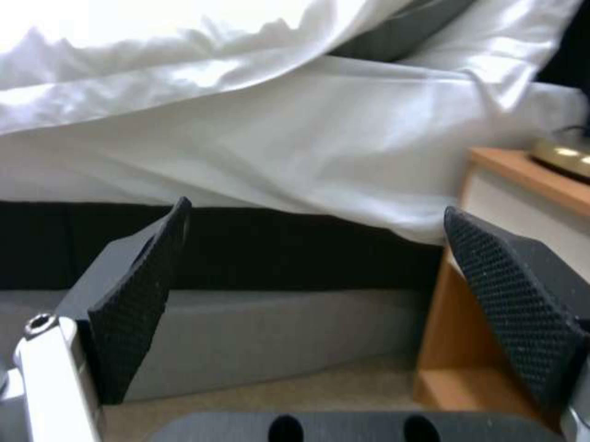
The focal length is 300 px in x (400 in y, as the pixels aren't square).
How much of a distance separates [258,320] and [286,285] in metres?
0.073

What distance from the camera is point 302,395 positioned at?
2.079 ft

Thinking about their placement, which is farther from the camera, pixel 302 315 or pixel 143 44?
pixel 302 315

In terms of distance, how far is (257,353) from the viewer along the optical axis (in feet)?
1.975

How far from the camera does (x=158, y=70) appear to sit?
35.4 cm

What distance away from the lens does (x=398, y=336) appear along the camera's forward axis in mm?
720

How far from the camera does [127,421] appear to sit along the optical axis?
1.809ft

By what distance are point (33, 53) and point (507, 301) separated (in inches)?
17.06

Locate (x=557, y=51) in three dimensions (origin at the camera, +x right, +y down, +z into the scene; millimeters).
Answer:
(517, -251, 589)

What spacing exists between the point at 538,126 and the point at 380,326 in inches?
16.47

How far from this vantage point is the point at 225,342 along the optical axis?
568mm

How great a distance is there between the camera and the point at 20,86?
0.319 metres

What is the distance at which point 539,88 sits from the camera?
20.49 inches

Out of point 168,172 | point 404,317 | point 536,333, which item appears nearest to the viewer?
point 536,333

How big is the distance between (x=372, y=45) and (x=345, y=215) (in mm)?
255

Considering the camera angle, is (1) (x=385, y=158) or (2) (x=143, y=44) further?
(1) (x=385, y=158)

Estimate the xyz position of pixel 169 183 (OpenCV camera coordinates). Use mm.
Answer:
(-182, -40, 435)

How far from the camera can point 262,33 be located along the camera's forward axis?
0.389 metres

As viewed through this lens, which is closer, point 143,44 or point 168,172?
point 143,44

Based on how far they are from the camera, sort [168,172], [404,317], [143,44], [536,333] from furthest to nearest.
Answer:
[404,317] > [168,172] > [143,44] > [536,333]

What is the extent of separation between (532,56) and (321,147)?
0.401 metres

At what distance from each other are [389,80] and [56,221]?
1.771ft

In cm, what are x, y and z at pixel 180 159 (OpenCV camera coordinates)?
(-16.1, -6.5, 42.2)
